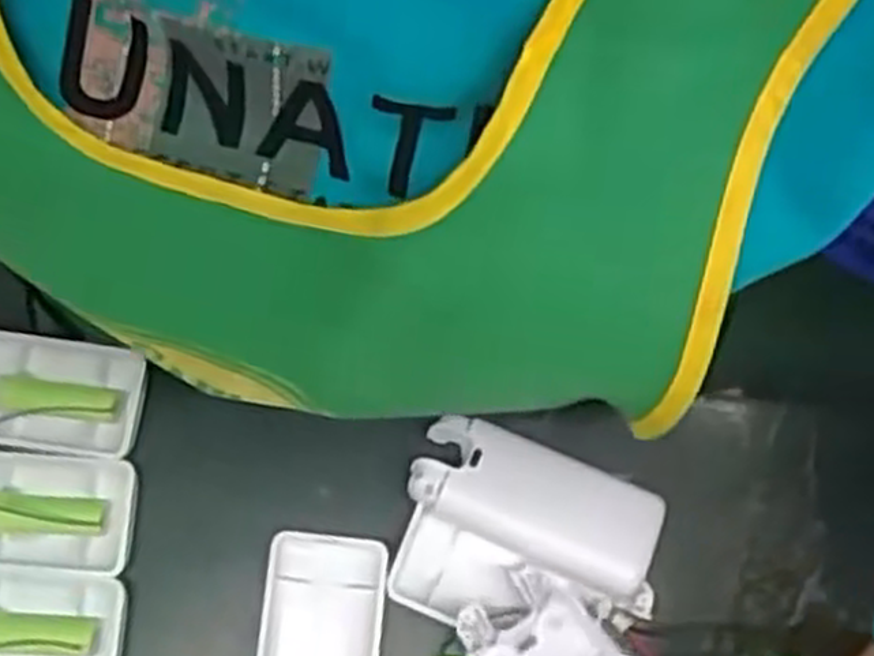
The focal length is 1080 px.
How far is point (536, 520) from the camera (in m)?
0.403
